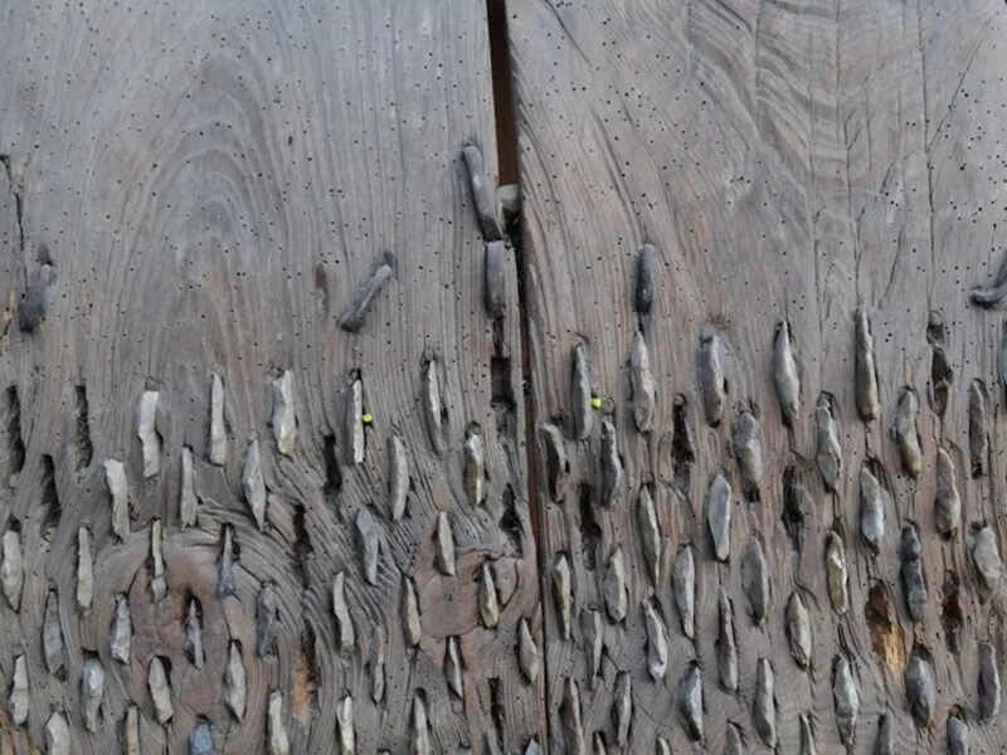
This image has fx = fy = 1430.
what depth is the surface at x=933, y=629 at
22.2 in
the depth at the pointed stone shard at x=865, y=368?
22.0 in
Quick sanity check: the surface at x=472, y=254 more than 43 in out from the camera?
nope
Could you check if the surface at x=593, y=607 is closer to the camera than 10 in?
nope
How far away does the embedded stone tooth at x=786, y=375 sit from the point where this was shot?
22.0 in
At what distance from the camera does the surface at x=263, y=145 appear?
22.0 in
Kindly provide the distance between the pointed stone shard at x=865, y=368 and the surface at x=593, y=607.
5.6 in
